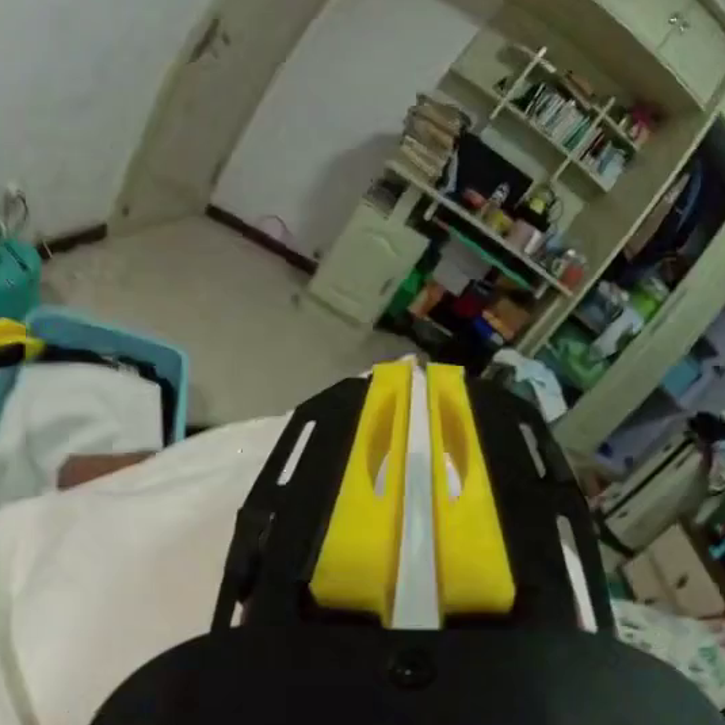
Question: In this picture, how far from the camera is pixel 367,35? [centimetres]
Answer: 267.0

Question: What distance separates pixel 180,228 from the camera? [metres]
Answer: 3.146

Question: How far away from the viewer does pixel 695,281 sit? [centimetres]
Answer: 249.0

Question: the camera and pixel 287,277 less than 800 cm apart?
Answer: yes

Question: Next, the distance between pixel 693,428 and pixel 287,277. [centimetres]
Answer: 388.8

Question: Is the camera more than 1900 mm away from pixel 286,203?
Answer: yes

